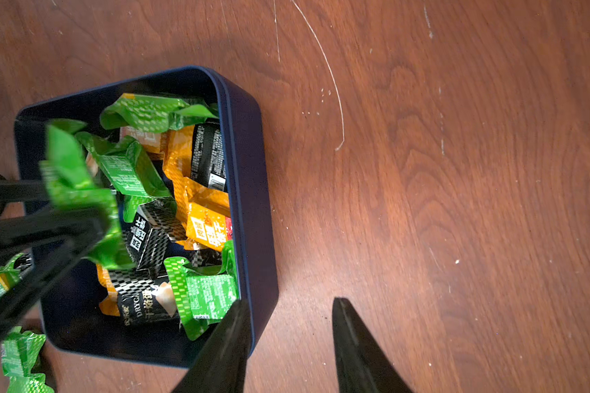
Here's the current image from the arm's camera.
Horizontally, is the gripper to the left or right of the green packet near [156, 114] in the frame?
right
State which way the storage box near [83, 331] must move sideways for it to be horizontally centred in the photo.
right
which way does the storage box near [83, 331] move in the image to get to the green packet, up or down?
up
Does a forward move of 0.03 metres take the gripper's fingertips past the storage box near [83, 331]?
no
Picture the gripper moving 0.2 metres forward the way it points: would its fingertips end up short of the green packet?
no
